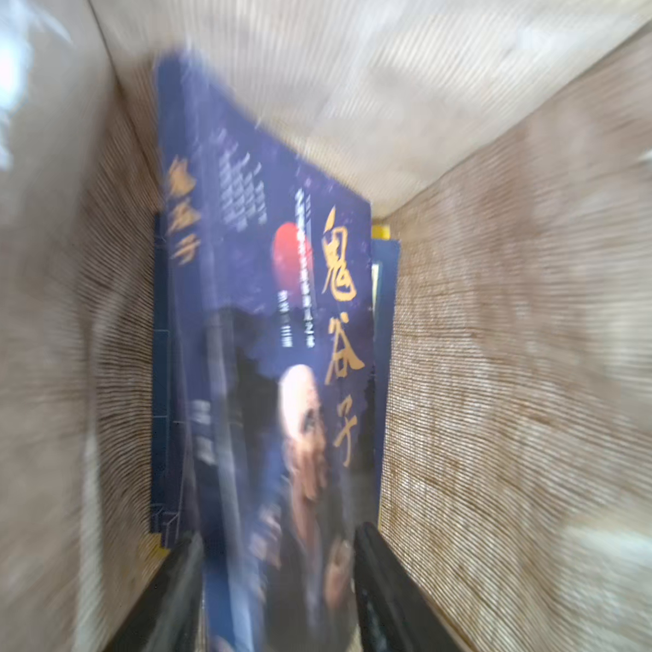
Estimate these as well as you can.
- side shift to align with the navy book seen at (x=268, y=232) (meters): left 0.003
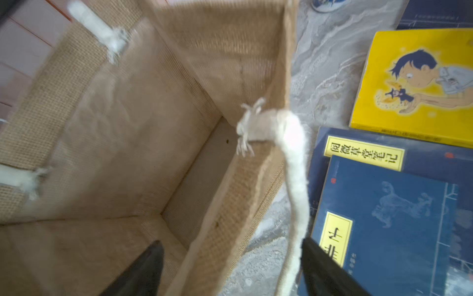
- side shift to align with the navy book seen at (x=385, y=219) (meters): right 0.187
